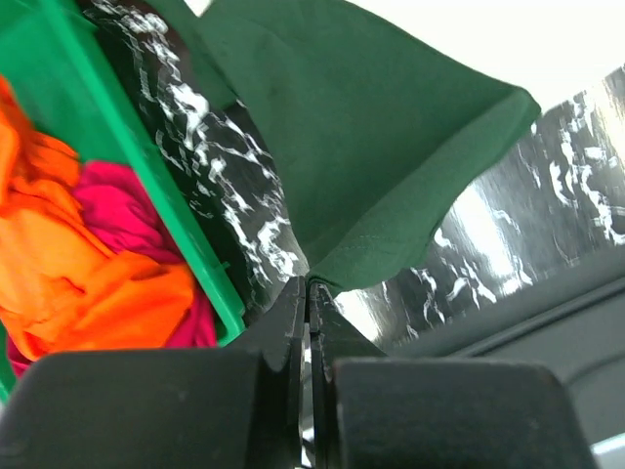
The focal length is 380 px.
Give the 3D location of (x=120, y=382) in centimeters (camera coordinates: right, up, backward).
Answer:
(-1.6, -1.2, -3.1)

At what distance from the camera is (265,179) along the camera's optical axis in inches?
13.83

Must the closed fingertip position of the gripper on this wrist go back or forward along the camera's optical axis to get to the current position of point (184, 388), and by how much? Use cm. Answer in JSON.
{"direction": "back", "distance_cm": 11.4}

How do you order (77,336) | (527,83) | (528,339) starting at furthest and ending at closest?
(528,339), (527,83), (77,336)

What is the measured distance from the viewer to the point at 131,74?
0.353m

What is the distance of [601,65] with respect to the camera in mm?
299

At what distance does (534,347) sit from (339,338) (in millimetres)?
327

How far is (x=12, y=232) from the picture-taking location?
0.298m

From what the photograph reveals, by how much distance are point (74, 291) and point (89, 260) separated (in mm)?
30

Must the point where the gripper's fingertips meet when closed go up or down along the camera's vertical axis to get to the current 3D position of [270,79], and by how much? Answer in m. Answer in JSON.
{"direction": "up", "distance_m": 0.141}

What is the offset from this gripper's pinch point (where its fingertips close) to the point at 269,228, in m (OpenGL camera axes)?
(-0.040, 0.029, -0.208)

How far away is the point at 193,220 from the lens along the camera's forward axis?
355mm

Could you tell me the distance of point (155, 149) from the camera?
1.138 feet

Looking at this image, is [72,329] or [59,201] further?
[59,201]

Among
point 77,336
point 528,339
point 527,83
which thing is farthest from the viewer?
point 528,339

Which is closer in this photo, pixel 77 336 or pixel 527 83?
pixel 77 336

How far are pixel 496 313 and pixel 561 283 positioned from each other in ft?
0.196

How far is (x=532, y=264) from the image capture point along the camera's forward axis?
33.1cm

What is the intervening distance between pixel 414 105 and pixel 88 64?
25.1 cm

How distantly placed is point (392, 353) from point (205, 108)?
0.327 metres

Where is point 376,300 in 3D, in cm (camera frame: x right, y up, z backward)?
(5.8, -5.8, -35.4)

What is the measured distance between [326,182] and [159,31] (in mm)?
213

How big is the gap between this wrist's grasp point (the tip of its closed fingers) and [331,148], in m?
0.166

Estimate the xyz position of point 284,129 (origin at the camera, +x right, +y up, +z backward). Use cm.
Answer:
(-2.3, 8.5, -29.7)

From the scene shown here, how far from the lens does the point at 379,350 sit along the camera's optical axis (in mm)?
79

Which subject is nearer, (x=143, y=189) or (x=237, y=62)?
(x=237, y=62)

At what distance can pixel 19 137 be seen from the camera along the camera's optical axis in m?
0.305
